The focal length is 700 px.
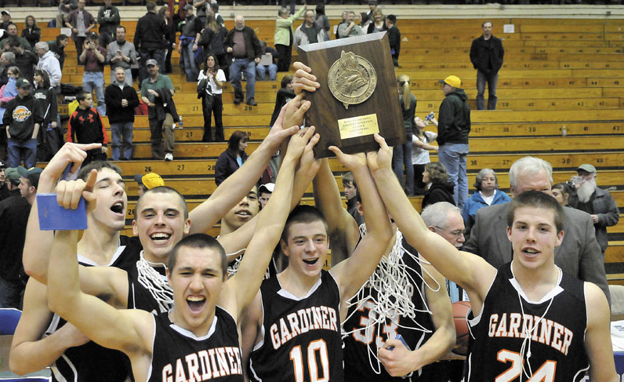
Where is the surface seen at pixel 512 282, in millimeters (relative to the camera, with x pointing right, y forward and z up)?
(874, 3035, -400)

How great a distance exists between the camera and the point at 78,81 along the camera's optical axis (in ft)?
49.2

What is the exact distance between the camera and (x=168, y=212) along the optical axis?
3121 millimetres

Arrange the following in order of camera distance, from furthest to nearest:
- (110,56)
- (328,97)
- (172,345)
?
1. (110,56)
2. (328,97)
3. (172,345)

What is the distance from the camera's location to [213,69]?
11.5 meters

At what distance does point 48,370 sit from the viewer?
409 centimetres

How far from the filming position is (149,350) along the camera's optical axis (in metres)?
2.66

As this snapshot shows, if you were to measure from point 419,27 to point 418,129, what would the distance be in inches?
370

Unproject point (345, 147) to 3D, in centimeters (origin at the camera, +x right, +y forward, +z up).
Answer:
(15, 320, 20)

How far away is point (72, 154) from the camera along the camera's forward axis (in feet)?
8.32

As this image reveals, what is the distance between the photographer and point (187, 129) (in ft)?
40.3

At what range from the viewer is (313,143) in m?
3.22

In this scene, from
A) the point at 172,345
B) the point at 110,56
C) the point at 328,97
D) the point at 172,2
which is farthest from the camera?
the point at 172,2

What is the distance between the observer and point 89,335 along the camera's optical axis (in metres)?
2.53

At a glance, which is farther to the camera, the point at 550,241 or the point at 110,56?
the point at 110,56

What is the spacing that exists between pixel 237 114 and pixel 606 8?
12.4 meters

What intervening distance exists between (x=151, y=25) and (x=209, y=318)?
11212mm

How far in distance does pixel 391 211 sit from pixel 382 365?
2.72ft

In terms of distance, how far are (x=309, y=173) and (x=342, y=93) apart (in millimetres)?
410

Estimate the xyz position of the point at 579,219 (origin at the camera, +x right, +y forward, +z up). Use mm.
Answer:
(1473, 3828, -155)

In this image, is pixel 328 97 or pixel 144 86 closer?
pixel 328 97

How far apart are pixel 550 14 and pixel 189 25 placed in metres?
11.0
